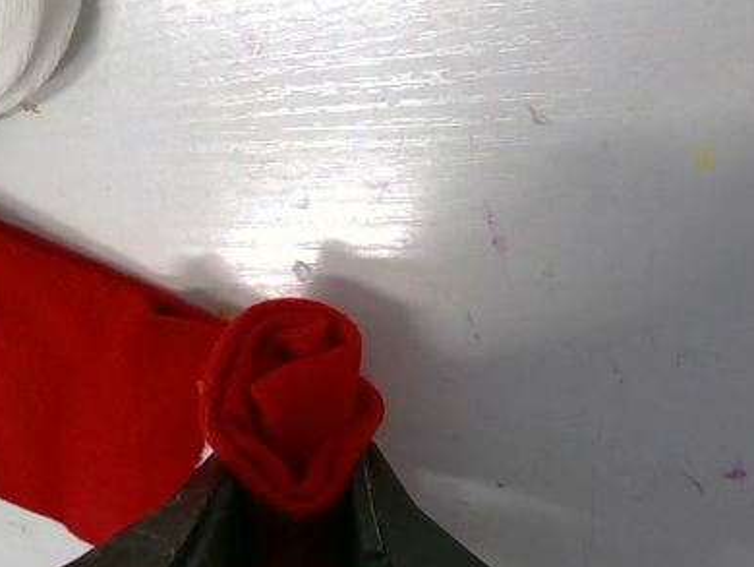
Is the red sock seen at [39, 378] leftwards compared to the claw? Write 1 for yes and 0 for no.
1

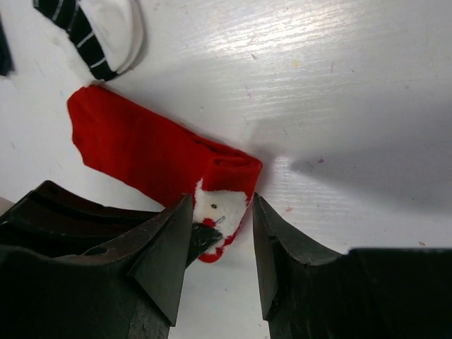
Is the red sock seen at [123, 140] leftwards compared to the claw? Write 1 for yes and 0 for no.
1

